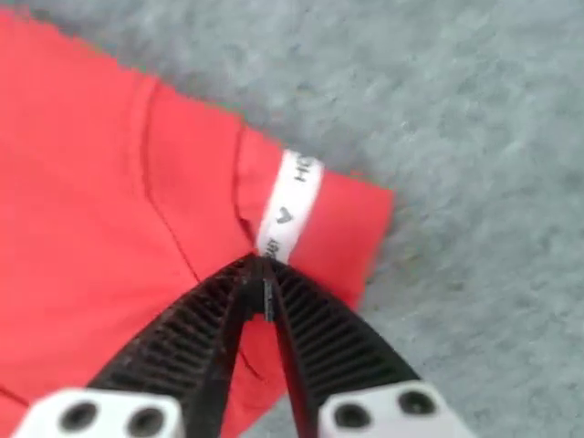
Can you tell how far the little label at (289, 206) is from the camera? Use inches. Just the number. 5
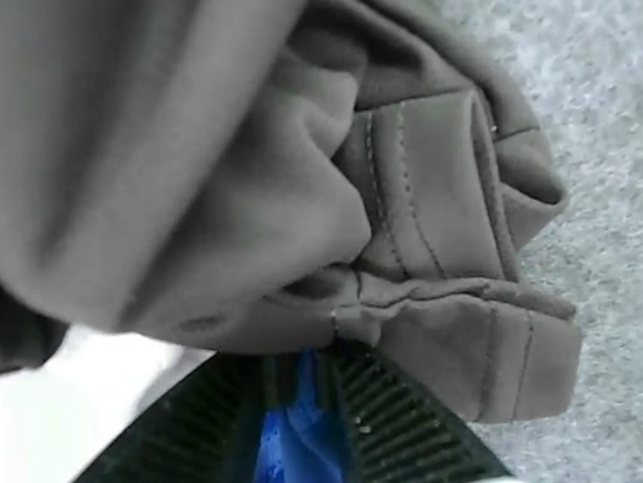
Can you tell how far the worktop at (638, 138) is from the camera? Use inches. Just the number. 4
